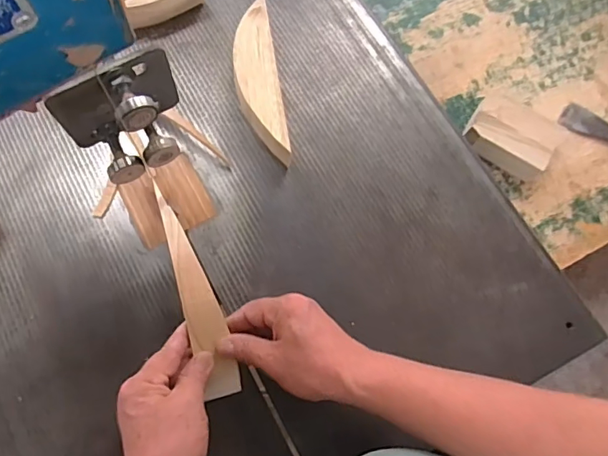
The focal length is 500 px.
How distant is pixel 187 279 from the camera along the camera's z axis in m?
0.45

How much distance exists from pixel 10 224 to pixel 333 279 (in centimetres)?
35.3

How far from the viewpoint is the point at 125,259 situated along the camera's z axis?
1.676 feet

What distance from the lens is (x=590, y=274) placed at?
1636mm

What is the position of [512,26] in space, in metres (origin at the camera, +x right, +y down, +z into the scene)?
(0.311, -0.308, 0.788)

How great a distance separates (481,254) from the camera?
1.842 ft

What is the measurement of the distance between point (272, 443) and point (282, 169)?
11.04 inches

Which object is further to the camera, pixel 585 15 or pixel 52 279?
pixel 585 15

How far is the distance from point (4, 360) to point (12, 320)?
0.04 metres

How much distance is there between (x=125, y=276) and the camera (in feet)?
1.66

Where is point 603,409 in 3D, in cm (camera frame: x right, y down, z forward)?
(19.3, 11.8, 35.8)

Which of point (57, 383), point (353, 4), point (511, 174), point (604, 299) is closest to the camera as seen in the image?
point (57, 383)

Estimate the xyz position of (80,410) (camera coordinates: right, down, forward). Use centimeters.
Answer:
(-21.8, 17.7, 46.7)

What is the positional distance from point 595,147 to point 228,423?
0.62m

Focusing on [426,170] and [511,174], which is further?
[511,174]

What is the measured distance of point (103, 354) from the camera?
18.92 inches

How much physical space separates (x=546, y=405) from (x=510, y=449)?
3.8 cm

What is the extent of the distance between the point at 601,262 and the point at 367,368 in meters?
1.49

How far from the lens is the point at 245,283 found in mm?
520

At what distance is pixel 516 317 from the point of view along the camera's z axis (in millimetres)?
542

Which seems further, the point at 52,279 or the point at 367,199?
the point at 367,199

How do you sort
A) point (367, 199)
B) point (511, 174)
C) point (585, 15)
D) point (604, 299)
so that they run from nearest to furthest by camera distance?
point (367, 199) < point (511, 174) < point (585, 15) < point (604, 299)

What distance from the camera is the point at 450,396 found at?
37.9cm
